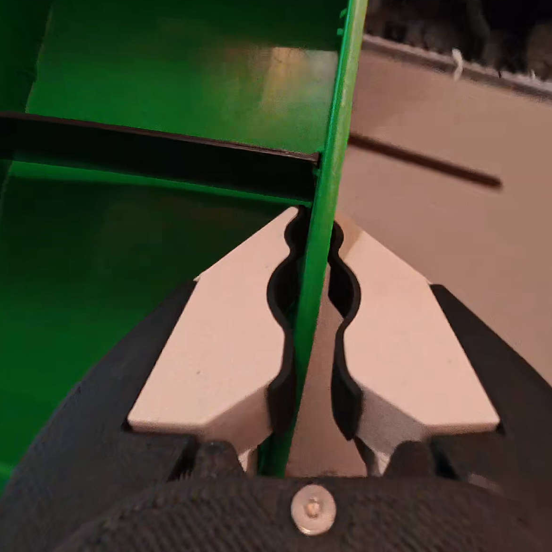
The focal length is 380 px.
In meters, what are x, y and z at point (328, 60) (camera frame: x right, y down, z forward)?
(0.029, -0.115, 0.190)

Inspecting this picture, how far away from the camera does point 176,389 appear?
7.3 cm

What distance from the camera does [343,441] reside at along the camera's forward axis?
311mm

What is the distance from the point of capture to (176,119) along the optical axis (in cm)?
20.7

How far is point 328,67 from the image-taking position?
7.47 inches

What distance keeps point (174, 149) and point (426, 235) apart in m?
0.311

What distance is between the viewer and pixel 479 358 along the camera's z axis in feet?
0.238

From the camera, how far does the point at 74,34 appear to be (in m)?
0.222

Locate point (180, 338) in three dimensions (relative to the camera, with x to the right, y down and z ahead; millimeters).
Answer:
(-19, 12, 83)

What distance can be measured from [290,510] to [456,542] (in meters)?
0.021

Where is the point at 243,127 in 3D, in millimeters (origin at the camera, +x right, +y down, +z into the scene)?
(-15, -80, 199)

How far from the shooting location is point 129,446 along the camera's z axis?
66 millimetres

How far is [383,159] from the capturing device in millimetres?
423

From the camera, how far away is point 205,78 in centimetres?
20.4
